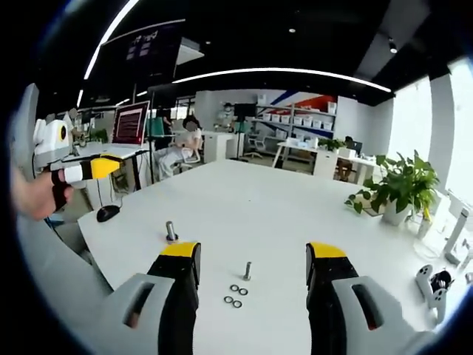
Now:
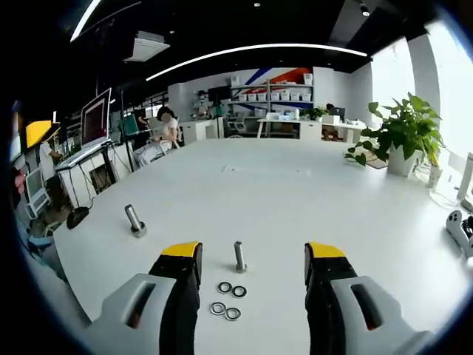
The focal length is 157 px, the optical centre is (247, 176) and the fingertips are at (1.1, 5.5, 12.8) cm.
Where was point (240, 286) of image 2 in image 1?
[244, 288]
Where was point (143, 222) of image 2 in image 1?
[177, 235]
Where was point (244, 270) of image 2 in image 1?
[249, 279]
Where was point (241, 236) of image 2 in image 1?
[249, 256]
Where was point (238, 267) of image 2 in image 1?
[245, 277]
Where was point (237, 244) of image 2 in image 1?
[249, 263]
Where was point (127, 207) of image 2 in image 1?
[168, 223]
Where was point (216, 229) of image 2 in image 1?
[230, 245]
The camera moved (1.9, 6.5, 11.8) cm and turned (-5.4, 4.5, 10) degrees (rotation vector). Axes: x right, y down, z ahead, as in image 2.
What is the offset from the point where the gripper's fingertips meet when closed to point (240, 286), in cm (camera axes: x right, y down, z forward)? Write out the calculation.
Same point in image 1: (244, 288)
Lens distortion: too large to triangulate
Depth by eye ≈ 16.8 cm
Right of the camera ≈ -1.0 cm
Down from the camera ≈ 14.4 cm
Offset = (right, down, depth) - fingertips = (-1.0, 14.4, 16.8) - (1.1, 5.5, 12.8) = (-2.1, 8.9, 4.0) cm
If I closed now, would that point be between the fingertips? no
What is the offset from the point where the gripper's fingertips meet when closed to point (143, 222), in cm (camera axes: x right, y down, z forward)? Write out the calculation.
Same point in image 1: (177, 235)
Lens distortion: too large to triangulate
Depth by eye ≈ 26.0 cm
Right of the camera ≈ -21.5 cm
Down from the camera ≈ 9.7 cm
Offset = (right, down, depth) - fingertips = (-21.5, 9.7, 26.0) - (1.1, 5.5, 12.8) = (-22.6, 4.2, 13.2) cm
If I closed now, would that point be between the fingertips? no
